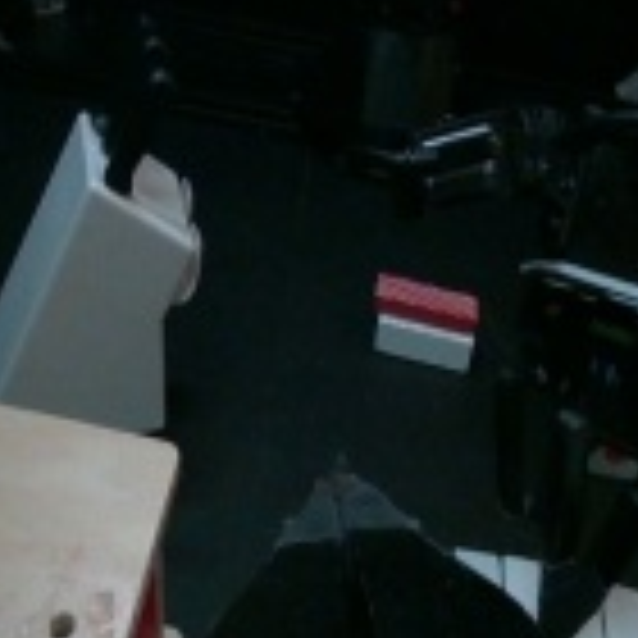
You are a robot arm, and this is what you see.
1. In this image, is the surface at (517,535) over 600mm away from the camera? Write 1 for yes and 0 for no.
0
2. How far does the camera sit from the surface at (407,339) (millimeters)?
Approximately 514mm.
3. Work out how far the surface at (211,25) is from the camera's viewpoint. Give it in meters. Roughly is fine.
The surface at (211,25) sits about 0.83m away.
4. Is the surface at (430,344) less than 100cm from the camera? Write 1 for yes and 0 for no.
1
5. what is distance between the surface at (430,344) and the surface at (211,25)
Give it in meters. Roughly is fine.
~0.45m
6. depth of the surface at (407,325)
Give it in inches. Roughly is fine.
Roughly 20in.
